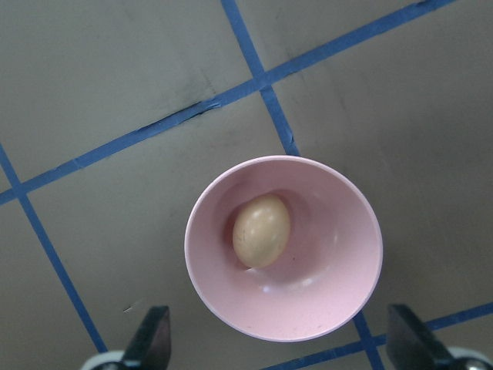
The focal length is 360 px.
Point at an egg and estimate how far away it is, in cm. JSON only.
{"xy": [263, 230], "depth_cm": 26.3}
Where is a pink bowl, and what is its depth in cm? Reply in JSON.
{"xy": [339, 292], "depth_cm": 26.3}
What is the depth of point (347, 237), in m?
0.264
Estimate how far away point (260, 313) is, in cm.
27.2
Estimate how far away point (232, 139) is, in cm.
28.9
